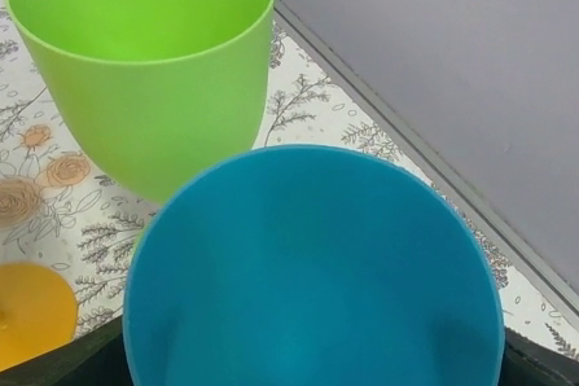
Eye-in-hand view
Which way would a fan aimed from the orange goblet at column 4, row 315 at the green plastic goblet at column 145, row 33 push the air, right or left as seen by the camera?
right
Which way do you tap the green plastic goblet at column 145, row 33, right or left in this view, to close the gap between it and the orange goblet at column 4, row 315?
left
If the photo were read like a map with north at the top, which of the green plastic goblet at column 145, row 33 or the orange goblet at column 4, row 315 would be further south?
the orange goblet
